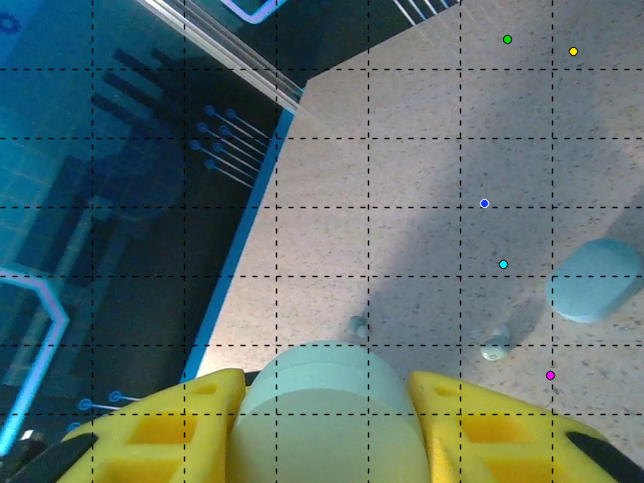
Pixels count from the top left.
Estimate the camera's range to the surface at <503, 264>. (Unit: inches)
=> 12.9 inches
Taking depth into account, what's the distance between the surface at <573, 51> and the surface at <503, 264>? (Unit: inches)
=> 8.3 inches
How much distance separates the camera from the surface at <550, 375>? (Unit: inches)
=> 10.7 inches
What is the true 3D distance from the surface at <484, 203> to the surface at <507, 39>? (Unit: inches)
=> 7.8 inches
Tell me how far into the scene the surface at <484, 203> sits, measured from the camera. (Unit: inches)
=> 14.4 inches
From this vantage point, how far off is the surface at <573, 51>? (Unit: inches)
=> 14.0 inches
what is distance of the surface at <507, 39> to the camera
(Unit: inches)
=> 16.6 inches
